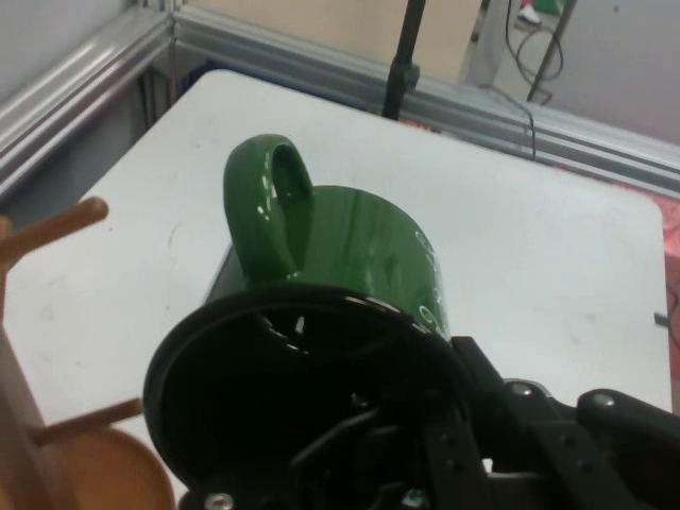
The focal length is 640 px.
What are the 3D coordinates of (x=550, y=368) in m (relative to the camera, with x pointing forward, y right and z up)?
(0.599, 0.195, -0.106)

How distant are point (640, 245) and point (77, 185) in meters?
0.807

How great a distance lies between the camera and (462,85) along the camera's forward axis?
103.5 centimetres

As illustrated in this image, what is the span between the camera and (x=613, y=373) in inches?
23.79

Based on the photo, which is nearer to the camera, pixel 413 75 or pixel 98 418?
pixel 98 418

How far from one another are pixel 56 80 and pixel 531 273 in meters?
0.656

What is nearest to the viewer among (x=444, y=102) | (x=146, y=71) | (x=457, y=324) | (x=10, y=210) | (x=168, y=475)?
(x=168, y=475)

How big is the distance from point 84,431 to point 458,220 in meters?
0.494

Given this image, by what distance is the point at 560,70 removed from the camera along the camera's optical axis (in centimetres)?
113.7

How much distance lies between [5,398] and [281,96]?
0.623m

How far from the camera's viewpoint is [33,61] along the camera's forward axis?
84.9cm

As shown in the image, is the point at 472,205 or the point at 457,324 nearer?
the point at 457,324

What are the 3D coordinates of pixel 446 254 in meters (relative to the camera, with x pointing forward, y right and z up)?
(0.688, 0.114, 0.000)

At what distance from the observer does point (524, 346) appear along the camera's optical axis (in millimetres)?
613

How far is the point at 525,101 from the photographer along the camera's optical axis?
1129 mm

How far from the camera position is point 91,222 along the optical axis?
0.233 meters

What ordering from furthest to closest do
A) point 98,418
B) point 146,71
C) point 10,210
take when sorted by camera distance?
point 146,71
point 10,210
point 98,418

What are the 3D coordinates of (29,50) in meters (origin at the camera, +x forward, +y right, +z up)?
(0.834, -0.400, 0.263)

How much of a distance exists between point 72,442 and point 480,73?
0.929 m

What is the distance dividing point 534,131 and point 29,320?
0.747 metres

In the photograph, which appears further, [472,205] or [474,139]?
[474,139]

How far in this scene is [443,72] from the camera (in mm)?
1065

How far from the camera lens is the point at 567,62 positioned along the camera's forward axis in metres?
1.126
